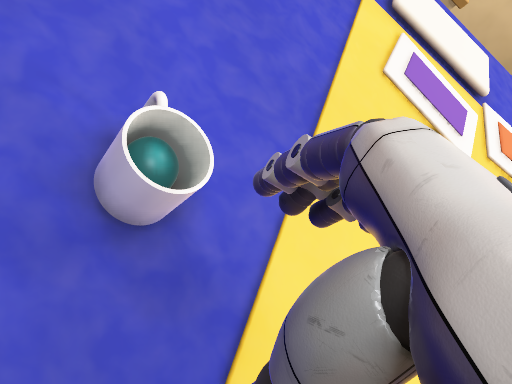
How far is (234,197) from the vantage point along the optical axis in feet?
1.82

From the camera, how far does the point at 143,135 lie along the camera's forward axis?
1.527 ft

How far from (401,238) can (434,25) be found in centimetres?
111.9

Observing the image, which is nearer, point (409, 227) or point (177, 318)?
point (409, 227)

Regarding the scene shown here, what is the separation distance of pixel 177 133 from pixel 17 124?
0.15 meters

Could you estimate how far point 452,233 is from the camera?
0.09 m

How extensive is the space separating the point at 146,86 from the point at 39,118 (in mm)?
136

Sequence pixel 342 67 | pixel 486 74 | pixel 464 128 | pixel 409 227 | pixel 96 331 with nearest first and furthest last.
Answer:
pixel 409 227, pixel 96 331, pixel 342 67, pixel 464 128, pixel 486 74

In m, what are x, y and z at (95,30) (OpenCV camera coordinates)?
(-0.188, -0.189, 0.538)

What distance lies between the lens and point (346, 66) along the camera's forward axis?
0.81 m

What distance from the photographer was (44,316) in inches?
15.20

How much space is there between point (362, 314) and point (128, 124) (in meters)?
0.34

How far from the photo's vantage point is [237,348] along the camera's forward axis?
47.4 centimetres

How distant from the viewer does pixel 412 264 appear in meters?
0.09

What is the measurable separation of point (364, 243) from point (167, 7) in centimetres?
42.3

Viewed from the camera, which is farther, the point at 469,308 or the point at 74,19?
the point at 74,19

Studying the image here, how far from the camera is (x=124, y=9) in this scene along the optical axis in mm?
578

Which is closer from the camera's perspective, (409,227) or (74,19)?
(409,227)

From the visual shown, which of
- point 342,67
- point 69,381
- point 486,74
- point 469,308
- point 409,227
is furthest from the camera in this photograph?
point 486,74

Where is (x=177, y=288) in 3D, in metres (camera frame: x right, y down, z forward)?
(-0.079, 0.098, 0.465)

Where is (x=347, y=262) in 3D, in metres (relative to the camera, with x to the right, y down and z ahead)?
(0.021, 0.016, 0.104)

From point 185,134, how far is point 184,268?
13.8 cm

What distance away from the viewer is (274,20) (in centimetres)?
75.8
